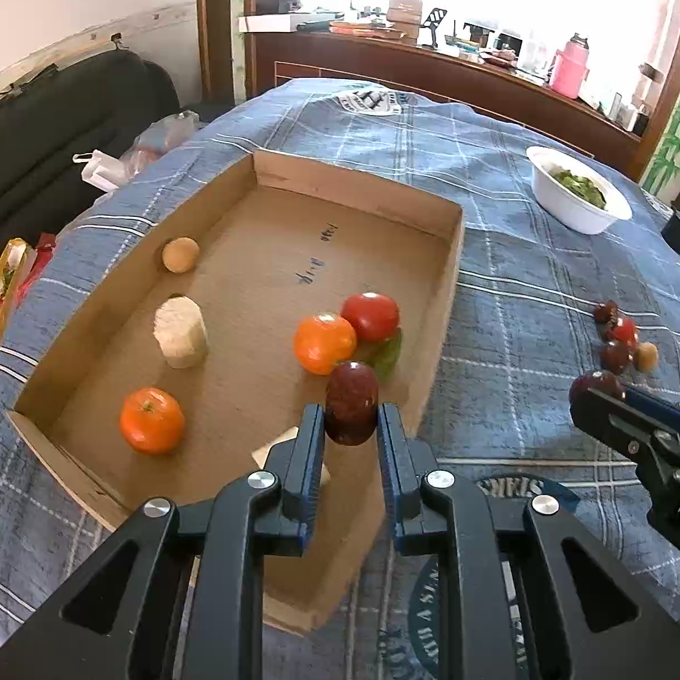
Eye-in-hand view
Q1. Can I get the width of the red tomato at (373, 314) in cm? A rough figure will do. Reply in plain English.
A1. That'd be about 3 centimeters.

Q2. Find the depth of the cardboard tray at (292, 236). (in cm) A rough figure will do. Reply in plain English.
A2. Around 27 centimeters.

Q3. What's the camera's distance to the red tomato at (373, 314) in cm? A rough figure will do. Reply in plain English.
A3. The red tomato at (373, 314) sits about 20 centimeters away.

